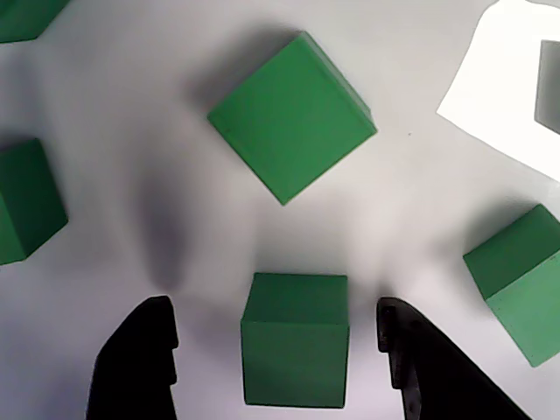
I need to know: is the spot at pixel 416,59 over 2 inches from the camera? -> Yep.
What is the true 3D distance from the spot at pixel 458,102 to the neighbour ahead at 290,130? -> ~1.5 inches.
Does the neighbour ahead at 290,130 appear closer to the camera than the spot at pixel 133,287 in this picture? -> Yep.
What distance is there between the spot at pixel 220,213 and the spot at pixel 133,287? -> ~1.3 inches.
